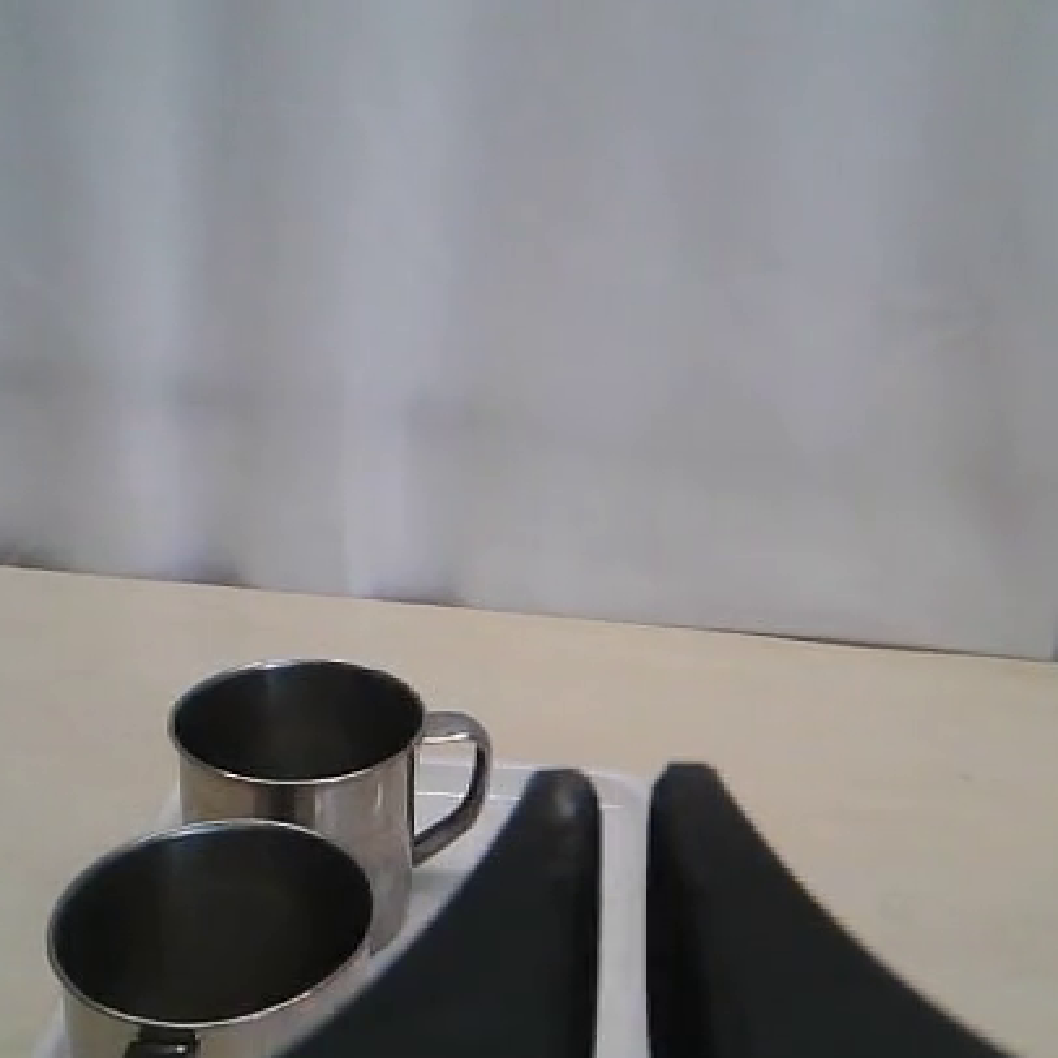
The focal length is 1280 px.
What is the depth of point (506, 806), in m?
0.552
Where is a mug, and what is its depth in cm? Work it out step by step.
Pixel: (285, 741)
Edges: (203, 683), (441, 846)
Size in pixels = sqrt((441 - 203)^2 + (846 - 683)^2) = 288 px
Real size: about 10.6 cm
Depth = focal length * real size / size in pixels = 1280 * 10.6 / 288 = 47.1 cm
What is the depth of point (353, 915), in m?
0.351
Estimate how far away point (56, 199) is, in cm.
64.5
